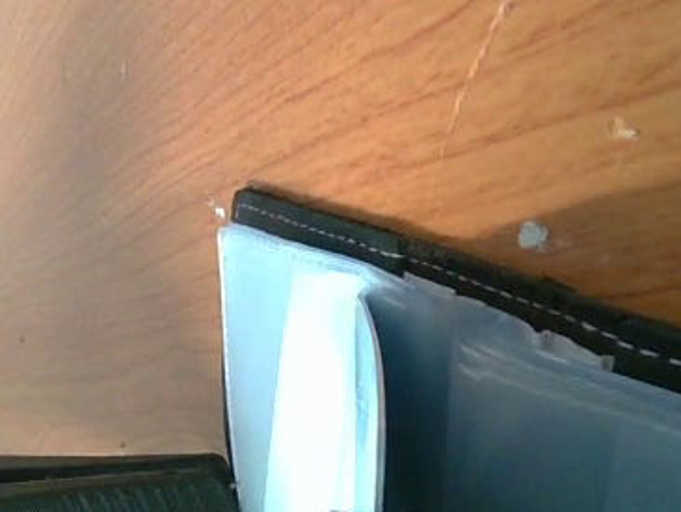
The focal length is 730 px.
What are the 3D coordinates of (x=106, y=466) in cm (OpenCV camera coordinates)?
(-5.4, 4.9, 16.9)

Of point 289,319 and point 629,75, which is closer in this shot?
point 629,75

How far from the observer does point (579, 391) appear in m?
0.088

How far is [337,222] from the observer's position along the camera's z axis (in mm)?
130

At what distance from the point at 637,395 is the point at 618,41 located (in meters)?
0.040

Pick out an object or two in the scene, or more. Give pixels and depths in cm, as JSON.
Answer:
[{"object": "pockets", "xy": [670, 503], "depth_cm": 7.8}]

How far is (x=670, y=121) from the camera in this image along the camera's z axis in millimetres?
77

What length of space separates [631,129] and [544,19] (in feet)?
0.062

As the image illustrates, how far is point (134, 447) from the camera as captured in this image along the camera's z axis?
253 mm

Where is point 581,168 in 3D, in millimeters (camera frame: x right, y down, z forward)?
(29, -10, 87)

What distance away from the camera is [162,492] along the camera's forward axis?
0.155 metres

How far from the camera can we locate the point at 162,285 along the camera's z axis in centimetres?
20.9

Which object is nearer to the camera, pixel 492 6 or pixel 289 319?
pixel 492 6

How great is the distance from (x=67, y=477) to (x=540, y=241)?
0.129 m

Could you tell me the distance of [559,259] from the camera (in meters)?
0.091

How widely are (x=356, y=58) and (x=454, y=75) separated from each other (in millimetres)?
24

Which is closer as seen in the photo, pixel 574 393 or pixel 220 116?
pixel 574 393

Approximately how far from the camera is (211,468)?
0.529ft
